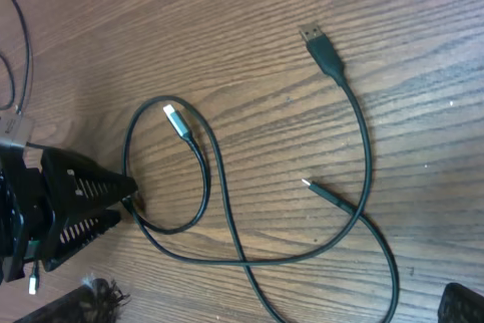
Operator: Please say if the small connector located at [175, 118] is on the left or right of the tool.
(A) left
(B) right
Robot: A
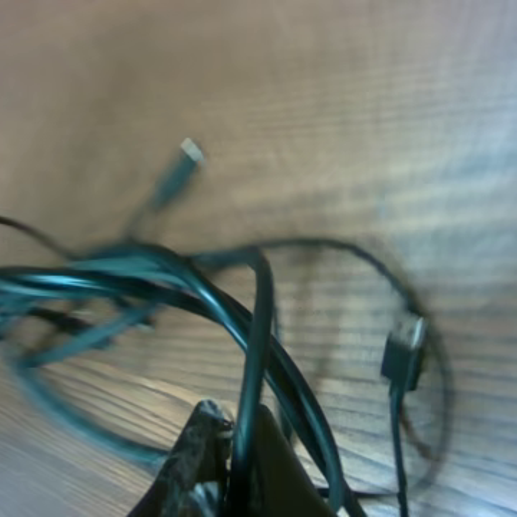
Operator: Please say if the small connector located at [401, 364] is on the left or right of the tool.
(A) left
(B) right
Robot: B
